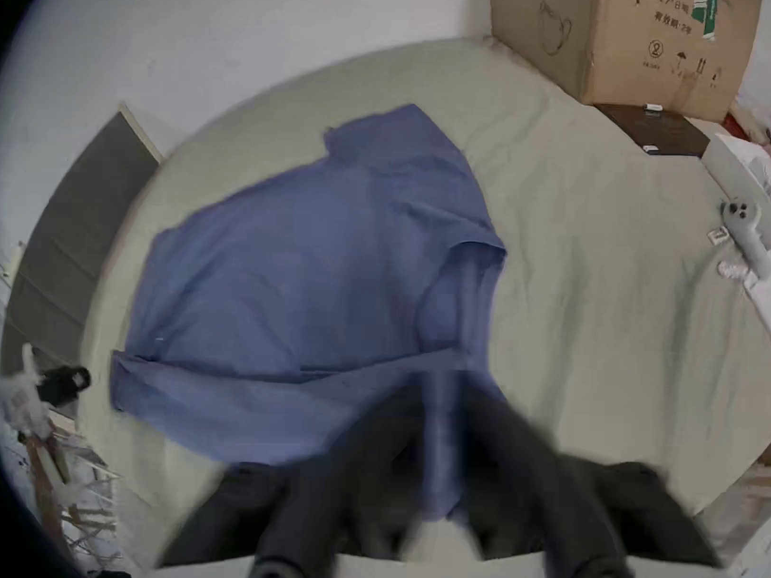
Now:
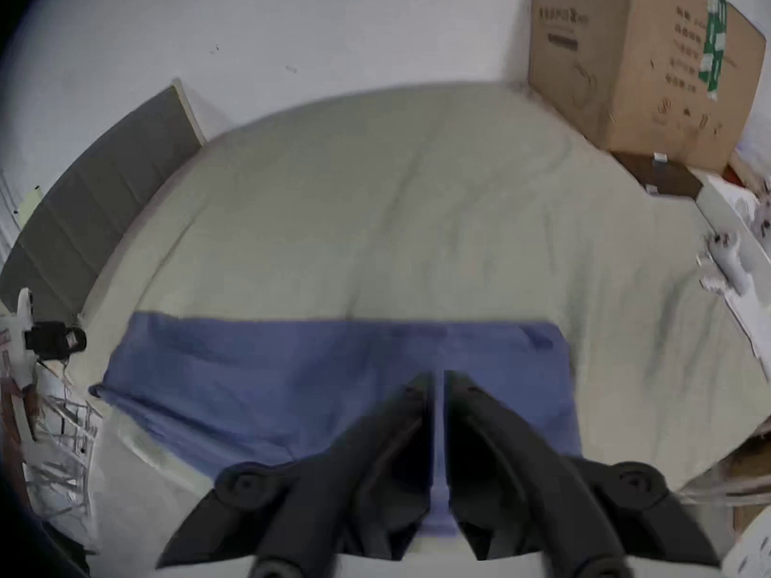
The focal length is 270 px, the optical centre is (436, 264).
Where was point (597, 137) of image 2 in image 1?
[577, 88]
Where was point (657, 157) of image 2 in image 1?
[650, 108]
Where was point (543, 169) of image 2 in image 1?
[514, 134]
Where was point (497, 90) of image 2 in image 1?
[457, 47]
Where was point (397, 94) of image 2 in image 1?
[345, 68]
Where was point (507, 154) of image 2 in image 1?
[468, 120]
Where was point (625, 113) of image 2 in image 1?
[608, 58]
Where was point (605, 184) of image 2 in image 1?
[593, 146]
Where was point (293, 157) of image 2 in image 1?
[233, 162]
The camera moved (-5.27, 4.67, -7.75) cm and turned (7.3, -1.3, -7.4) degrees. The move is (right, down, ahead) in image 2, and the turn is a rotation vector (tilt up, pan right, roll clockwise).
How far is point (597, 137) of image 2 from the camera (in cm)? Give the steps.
In image 1: (577, 88)
Lens distortion: too large to triangulate
Depth by eye ≈ 50.9 cm
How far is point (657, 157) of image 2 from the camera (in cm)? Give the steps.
In image 1: (650, 108)
Lens distortion: too large to triangulate
Depth by eye ≈ 48.8 cm
